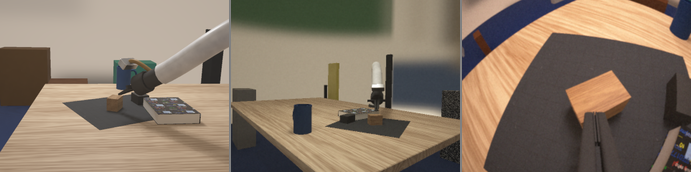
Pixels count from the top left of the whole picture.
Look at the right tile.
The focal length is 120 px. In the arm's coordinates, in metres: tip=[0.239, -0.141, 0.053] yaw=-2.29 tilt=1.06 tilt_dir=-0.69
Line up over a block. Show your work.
Block: pixel (598, 96)
Going straight down, the gripper lands at: (593, 127)
Gap right in the image: about 0.006 m
Gap up in the image: about 0.025 m
Image right, in the arm's axes = (cos(yaw), sin(yaw)) = (cos(-2.29), sin(-2.29)) = (-0.659, -0.752)
Image up, in the arm's axes = (-sin(yaw), cos(yaw)) = (0.752, -0.659)
Move = gap right * image right + gap up * image up = 0.006 * (-0.659, -0.752) + 0.025 * (0.752, -0.659) = (0.015, -0.021) m
Target = tip + move = (0.239, -0.141) + (0.015, -0.021) = (0.254, -0.162) m
Distance to move = sqrt(0.015^2 + (-0.021)^2) = 0.026 m
Lined up before moving (within 0.02 m)? 0.026 >= 0.02, so no
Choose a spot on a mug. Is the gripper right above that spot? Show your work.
Mug: pixel (686, 19)
Going straight down, the gripper lands at: (593, 127)
Gap right in the image: about 0.264 m
Gap up in the image: about 0.224 m
Image right, in the arm's axes = (cos(yaw), sin(yaw)) = (cos(-2.29), sin(-2.29)) = (-0.659, -0.752)
Image up, in the arm's axes = (-sin(yaw), cos(yaw)) = (0.752, -0.659)
Move = gap right * image right + gap up * image up = 0.264 * (-0.659, -0.752) + 0.224 * (0.752, -0.659) = (-0.006, -0.346) m
Target = tip + move = (0.239, -0.141) + (-0.006, -0.346) = (0.233, -0.487) m
Distance to move = sqrt((-0.006)^2 + (-0.346)^2) = 0.346 m
Lined up (within 0.02 m)? 0.346 >= 0.02, so no
